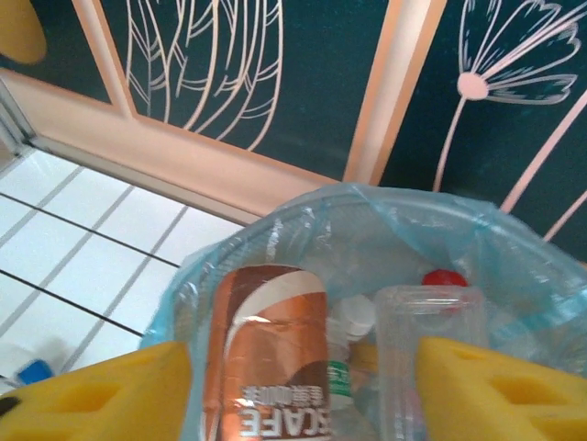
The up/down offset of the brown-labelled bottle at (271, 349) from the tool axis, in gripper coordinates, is 0.044 metres down.
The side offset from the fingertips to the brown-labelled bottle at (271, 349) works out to 0.012 metres to the left.
